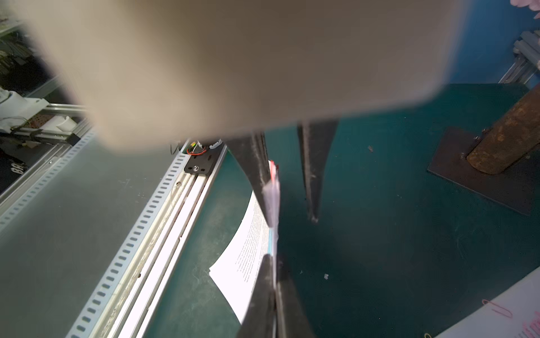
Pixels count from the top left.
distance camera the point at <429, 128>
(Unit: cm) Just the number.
45.6

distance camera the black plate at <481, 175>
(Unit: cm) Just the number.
36.4

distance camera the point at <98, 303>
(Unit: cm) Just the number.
33.1

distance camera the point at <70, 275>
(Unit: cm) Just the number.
36.7

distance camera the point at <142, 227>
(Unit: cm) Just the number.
40.7

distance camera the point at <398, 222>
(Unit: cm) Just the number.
34.0

